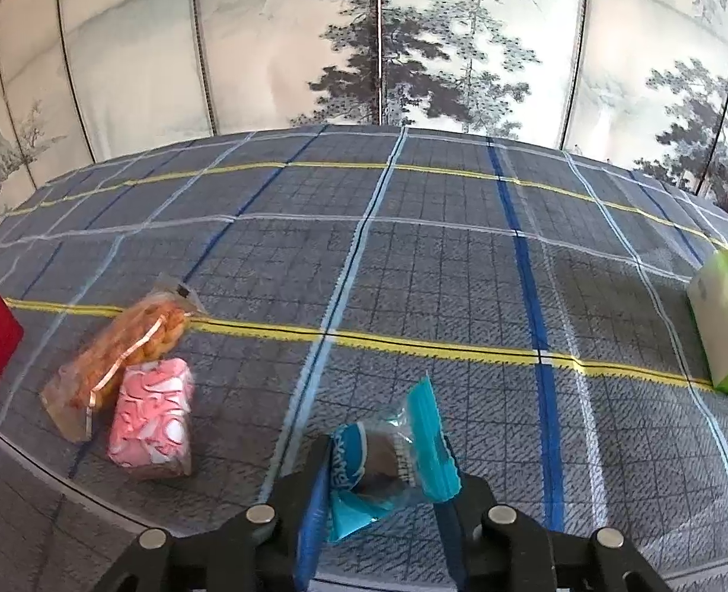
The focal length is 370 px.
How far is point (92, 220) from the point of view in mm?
317

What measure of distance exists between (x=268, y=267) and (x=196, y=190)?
176 mm

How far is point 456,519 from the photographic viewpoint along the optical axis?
0.236ft

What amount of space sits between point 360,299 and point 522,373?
9.0 centimetres

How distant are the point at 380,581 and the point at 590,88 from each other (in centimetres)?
105.7

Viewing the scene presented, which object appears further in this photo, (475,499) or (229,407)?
(229,407)

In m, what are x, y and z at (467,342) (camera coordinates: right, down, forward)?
(0.049, 0.022, 0.168)

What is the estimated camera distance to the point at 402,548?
3.94 inches

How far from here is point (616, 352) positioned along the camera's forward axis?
159 mm

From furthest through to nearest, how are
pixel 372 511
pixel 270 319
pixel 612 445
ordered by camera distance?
pixel 270 319 → pixel 612 445 → pixel 372 511

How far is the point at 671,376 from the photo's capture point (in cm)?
14.4

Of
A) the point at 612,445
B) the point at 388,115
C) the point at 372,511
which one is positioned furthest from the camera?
the point at 388,115

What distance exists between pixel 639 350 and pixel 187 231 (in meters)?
0.321

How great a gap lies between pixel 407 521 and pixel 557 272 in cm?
17.6

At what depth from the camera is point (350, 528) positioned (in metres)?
0.094

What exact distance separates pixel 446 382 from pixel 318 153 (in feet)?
0.993

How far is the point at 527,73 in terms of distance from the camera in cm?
71.7

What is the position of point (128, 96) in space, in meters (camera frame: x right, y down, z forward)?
(-0.724, -0.648, 0.832)

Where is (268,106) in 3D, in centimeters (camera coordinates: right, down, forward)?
(-26.0, -52.3, 87.6)

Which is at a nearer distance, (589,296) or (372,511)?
(372,511)

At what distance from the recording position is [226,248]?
238 millimetres

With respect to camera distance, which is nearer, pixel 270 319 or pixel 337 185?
pixel 270 319

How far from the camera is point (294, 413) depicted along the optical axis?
5.64 inches
